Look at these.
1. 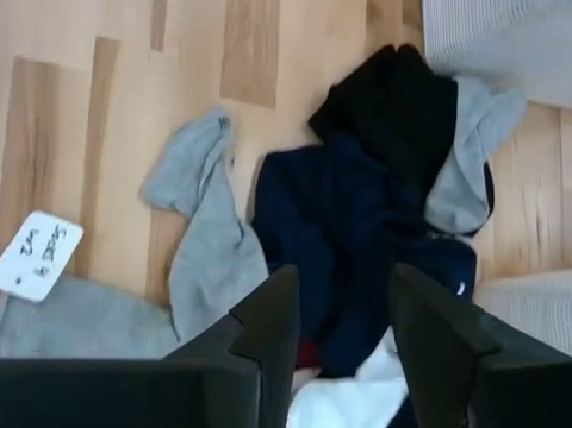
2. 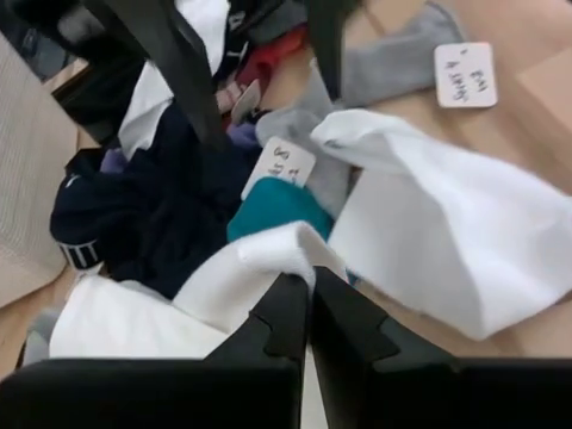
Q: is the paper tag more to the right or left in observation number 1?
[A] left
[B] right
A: [A]
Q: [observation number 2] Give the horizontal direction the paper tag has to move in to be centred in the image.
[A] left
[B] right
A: [A]
